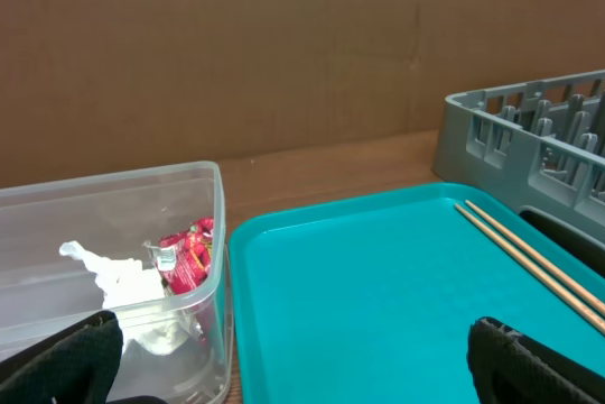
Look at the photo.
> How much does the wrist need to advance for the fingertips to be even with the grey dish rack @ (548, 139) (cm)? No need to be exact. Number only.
26
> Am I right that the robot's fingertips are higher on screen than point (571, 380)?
yes
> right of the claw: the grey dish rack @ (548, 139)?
yes
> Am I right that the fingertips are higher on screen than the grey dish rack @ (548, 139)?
no
